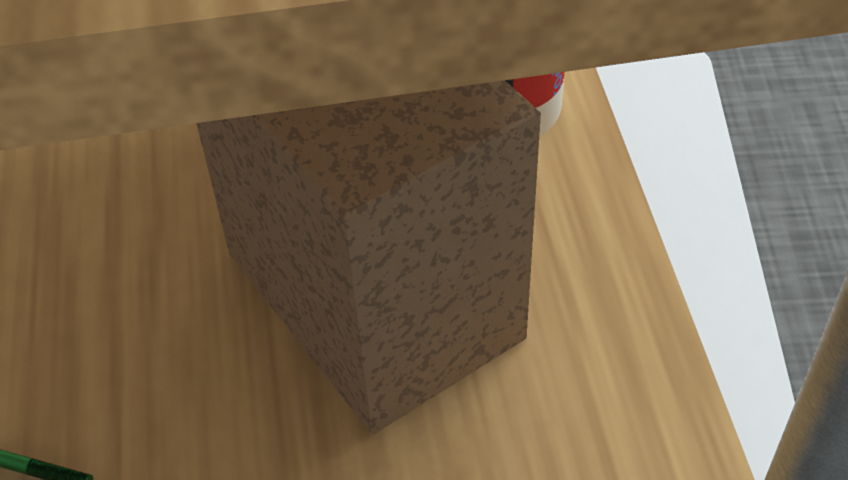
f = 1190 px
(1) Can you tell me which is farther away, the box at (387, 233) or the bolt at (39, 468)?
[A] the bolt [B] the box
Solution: A
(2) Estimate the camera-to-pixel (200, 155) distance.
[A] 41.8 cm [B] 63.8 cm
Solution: A
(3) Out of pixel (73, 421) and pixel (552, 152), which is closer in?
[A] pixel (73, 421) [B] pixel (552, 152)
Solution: A
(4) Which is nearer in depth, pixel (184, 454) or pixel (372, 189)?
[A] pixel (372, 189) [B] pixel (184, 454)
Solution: A
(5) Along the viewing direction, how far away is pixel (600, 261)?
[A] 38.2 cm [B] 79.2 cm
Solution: A
